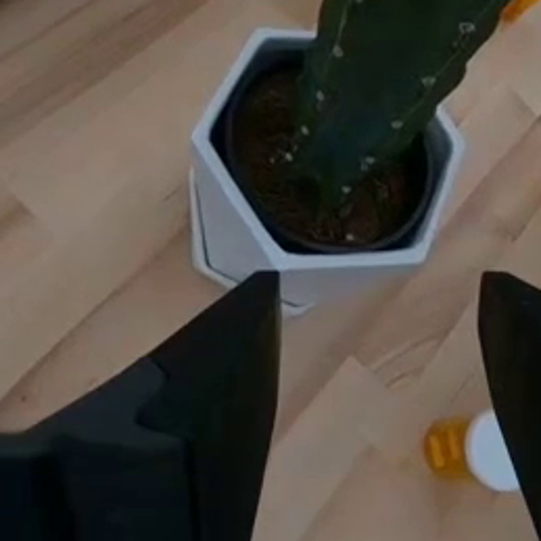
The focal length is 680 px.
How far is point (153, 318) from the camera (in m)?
0.42
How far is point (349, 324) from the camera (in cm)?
46.4
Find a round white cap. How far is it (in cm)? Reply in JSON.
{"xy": [485, 445], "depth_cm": 39.6}
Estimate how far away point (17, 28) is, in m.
0.46
